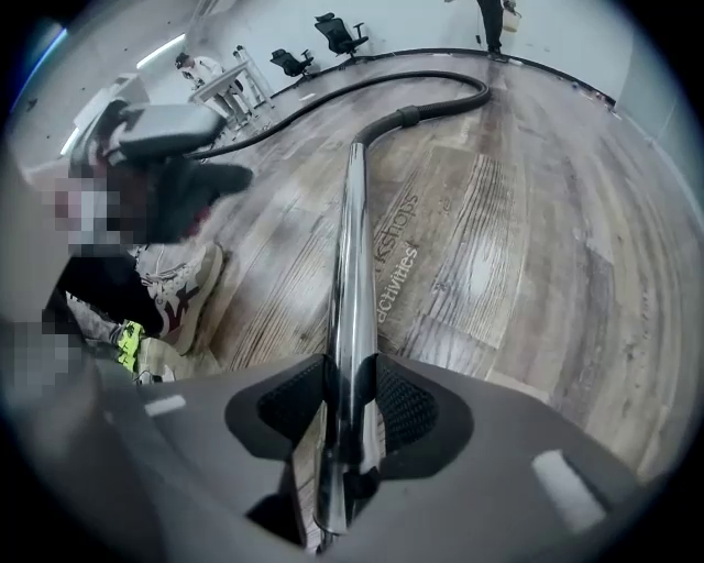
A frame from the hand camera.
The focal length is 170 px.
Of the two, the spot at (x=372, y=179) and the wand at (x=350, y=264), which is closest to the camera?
the wand at (x=350, y=264)
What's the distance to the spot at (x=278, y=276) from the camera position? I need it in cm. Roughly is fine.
approximately 26 centimeters
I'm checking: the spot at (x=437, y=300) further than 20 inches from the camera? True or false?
false
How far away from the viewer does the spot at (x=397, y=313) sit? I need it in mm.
approximately 182 millimeters
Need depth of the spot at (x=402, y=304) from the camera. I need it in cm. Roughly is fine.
approximately 18 centimeters
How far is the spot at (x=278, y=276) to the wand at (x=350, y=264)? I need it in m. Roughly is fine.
approximately 0.18 meters
